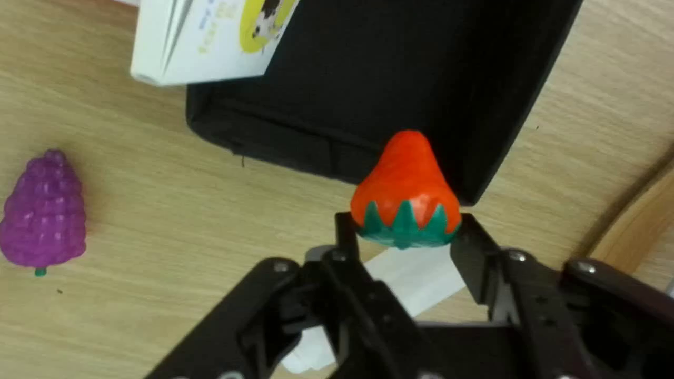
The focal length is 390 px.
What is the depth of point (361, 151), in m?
0.258
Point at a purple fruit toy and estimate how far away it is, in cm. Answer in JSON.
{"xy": [45, 211], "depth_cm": 23.5}
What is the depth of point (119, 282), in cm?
30.3
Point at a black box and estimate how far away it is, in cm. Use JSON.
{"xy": [369, 68], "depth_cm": 24.5}
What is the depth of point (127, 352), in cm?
33.6
